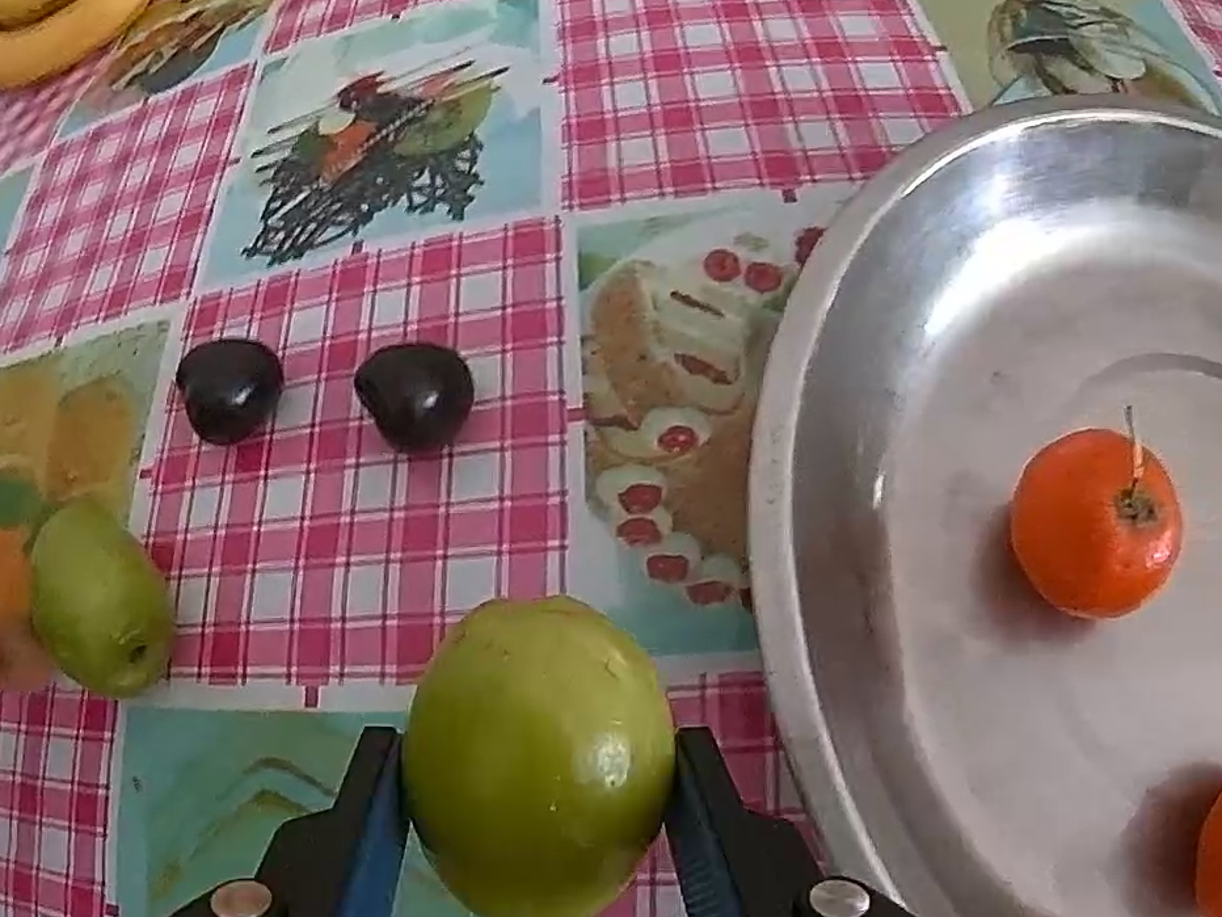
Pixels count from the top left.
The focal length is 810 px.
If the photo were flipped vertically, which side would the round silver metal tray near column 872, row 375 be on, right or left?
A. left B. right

B.

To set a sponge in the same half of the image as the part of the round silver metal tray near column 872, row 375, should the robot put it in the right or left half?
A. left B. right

B.

